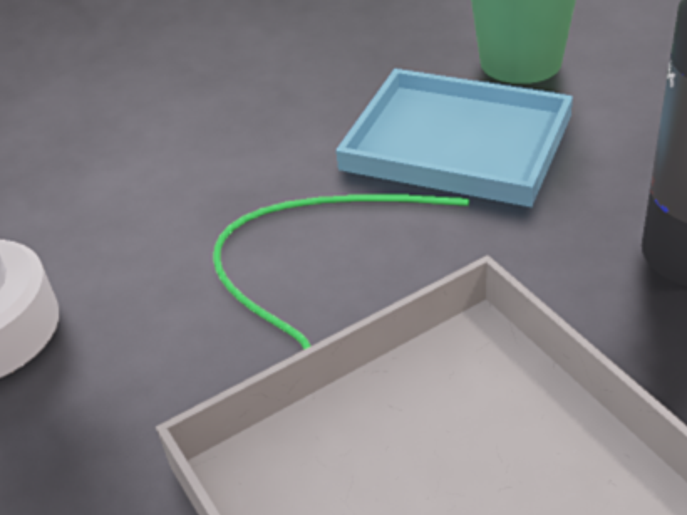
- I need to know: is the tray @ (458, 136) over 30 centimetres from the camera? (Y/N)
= Y
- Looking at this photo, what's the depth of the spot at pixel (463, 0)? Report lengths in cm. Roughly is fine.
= 71
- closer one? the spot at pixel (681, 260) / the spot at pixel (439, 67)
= spot at pixel (681, 260)
